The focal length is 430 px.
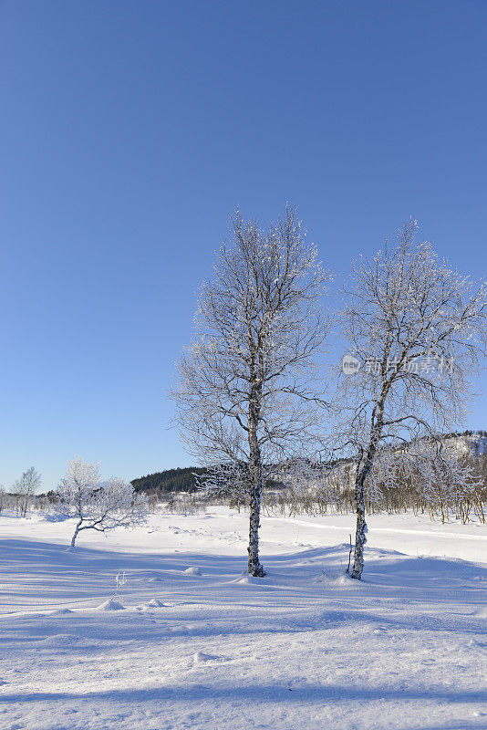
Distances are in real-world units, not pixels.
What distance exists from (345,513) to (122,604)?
74.9 meters

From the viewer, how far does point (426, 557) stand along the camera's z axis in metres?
17.2

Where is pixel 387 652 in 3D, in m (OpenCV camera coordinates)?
(1.20, 2.40, 3.57)

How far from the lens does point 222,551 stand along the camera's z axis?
26125 mm

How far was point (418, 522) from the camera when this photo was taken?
5009 centimetres

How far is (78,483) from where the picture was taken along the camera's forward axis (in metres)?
28.5

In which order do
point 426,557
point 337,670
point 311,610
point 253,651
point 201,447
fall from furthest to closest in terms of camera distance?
point 426,557, point 201,447, point 311,610, point 253,651, point 337,670

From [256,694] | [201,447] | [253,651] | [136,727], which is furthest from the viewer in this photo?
[201,447]

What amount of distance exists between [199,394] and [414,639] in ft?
28.4

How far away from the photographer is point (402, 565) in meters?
15.4

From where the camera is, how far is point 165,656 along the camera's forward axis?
11.8ft

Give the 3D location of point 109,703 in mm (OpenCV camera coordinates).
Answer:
(-783, 1981, 2510)

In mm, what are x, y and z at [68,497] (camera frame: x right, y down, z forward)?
(-11216, 8522, 27484)

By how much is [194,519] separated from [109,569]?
57.9m

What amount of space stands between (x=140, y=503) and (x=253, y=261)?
23.2 m

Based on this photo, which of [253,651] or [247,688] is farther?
[253,651]

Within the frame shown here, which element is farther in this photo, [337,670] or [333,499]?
[333,499]

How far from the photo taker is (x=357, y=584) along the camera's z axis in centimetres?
1121

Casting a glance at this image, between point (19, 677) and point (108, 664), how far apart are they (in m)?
0.64

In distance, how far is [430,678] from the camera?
116 inches

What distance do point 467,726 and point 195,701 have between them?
4.79 feet

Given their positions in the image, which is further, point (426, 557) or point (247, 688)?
point (426, 557)

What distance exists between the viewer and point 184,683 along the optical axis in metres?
2.78
